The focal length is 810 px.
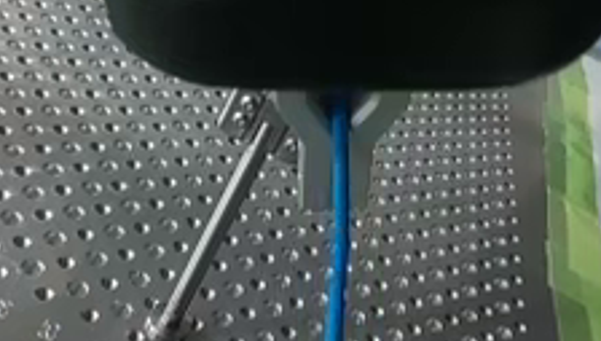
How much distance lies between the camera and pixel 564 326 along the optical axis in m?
0.46

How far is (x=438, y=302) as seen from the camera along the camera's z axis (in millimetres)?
432

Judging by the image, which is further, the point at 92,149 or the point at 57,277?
the point at 92,149

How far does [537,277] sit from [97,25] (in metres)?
0.30

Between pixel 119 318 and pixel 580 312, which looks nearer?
pixel 119 318

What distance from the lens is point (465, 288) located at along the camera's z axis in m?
0.45

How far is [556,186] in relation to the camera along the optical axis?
23.17 inches

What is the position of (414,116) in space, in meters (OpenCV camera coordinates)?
(0.081, -0.038, 0.578)

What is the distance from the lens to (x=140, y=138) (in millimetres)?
424

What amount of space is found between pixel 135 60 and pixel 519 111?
1.083 ft

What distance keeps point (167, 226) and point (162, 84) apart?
4.56 inches

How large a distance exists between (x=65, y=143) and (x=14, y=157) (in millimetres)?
30

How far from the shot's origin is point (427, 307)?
0.42m

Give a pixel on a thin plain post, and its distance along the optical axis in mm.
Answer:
[215, 237], 303 mm

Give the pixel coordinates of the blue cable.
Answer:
(336,269)

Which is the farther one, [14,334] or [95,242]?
[95,242]

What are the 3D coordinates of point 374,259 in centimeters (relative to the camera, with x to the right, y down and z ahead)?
(3.9, 4.7, 43.2)

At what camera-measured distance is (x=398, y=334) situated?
397 millimetres

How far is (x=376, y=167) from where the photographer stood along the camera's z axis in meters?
0.50
